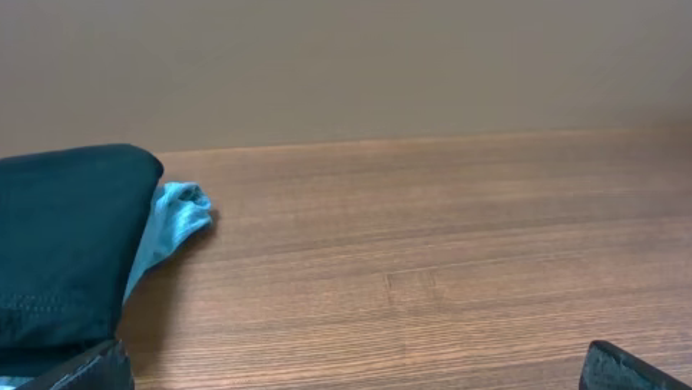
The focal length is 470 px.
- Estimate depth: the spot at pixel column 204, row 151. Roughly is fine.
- It's 60 cm away.
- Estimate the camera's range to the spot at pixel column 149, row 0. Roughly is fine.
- Its depth is about 51 cm.
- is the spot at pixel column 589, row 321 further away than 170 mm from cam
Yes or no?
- yes
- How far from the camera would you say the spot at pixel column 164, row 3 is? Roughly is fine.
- 51 cm.
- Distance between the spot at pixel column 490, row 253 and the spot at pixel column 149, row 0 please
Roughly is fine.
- 44 cm
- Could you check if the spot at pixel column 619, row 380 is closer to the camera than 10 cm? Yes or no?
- yes
